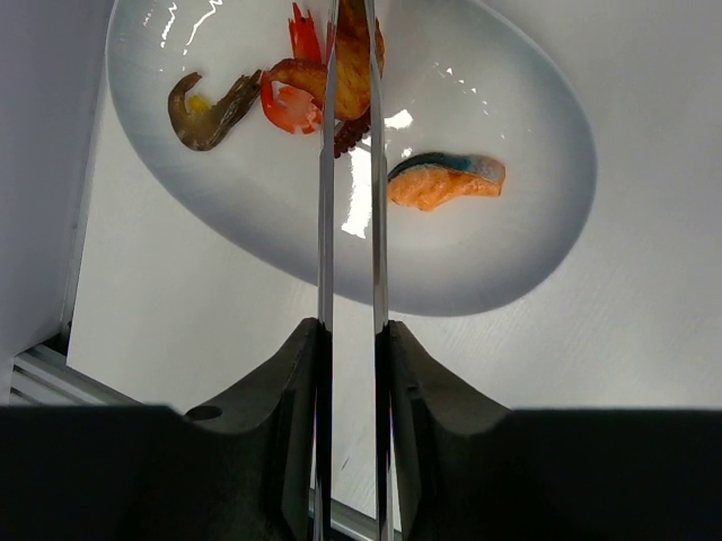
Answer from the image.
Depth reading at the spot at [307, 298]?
Roughly 34.1 cm.
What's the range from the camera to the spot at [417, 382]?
Roughly 9.2 cm.
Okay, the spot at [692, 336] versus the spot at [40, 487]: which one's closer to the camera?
The spot at [40, 487].
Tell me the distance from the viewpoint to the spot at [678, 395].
Roughly 30.3 cm.
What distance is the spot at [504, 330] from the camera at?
Roughly 31.6 cm.
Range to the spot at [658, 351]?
Roughly 29.7 cm.
